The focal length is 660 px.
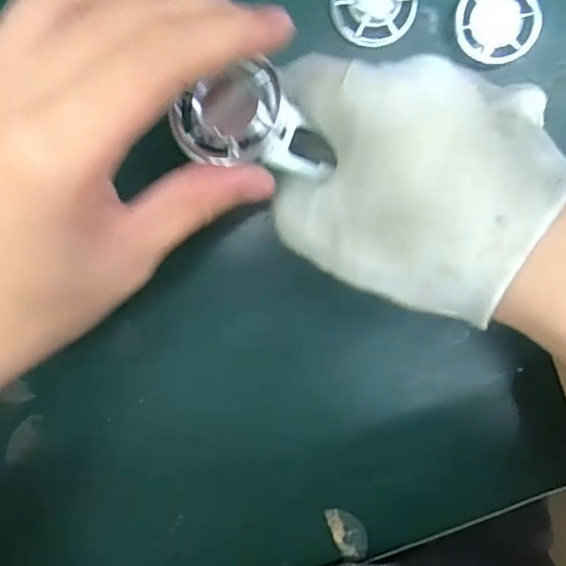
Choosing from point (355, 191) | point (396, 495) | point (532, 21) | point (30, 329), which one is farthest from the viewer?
point (396, 495)

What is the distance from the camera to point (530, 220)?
8.19 inches

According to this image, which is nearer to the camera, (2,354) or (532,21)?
(2,354)

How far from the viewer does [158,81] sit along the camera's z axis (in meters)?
0.176

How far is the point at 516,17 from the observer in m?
0.308

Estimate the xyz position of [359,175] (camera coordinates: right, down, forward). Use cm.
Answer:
(2.5, -3.6, 21.8)

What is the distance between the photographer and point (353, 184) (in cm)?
22.0

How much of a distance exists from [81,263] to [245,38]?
0.080 metres

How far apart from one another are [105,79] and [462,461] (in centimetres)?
25.2

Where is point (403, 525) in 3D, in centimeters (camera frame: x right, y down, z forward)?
(6.3, 12.6, 34.5)

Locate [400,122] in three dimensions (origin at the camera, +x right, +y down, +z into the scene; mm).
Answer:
(38, -52, 211)

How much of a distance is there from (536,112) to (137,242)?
0.150m

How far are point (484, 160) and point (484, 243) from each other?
0.027m

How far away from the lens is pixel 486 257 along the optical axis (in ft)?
0.689

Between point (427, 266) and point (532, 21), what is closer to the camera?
point (427, 266)

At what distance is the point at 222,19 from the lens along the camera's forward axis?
184mm

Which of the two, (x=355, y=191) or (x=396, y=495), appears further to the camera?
(x=396, y=495)

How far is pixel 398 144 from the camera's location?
0.211 metres

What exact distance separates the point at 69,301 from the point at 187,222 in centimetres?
4.5

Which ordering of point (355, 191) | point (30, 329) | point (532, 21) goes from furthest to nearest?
point (532, 21) > point (355, 191) > point (30, 329)

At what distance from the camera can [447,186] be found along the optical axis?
0.208 metres

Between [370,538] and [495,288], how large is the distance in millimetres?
189

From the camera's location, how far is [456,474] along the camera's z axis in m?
0.333
